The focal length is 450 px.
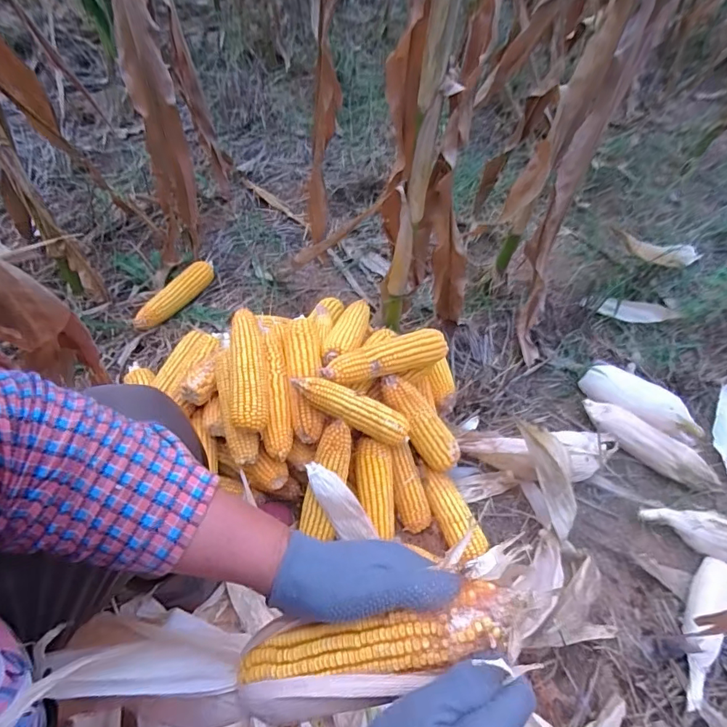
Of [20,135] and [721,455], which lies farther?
[20,135]

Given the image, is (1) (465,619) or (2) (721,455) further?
(2) (721,455)

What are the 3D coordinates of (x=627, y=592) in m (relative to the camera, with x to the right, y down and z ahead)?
(0.442, 0.383, 0.759)

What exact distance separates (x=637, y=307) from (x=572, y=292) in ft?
0.478

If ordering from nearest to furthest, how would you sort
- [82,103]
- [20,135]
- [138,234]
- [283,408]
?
[283,408]
[138,234]
[20,135]
[82,103]

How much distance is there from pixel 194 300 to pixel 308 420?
513mm

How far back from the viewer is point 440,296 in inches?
38.13

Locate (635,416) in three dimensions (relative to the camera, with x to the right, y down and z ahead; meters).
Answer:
(0.545, 0.105, 0.908)

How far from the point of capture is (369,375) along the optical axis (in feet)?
2.377

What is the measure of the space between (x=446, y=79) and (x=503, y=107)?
116.5cm

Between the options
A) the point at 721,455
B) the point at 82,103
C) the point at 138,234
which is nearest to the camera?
the point at 721,455

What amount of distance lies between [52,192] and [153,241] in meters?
0.357

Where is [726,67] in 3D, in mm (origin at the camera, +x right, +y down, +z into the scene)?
(1460, -1190, 1822)

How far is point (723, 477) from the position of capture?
2.924ft

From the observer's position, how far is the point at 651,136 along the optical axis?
1617 mm

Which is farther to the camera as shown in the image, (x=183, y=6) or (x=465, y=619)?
(x=183, y=6)

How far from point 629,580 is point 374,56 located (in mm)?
2086

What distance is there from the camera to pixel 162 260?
3.582 ft

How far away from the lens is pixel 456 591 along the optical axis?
285mm

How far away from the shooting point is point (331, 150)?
1446 mm

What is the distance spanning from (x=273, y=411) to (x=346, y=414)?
11.5cm

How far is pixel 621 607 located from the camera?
74.3 centimetres

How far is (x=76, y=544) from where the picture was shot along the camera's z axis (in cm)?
28.8
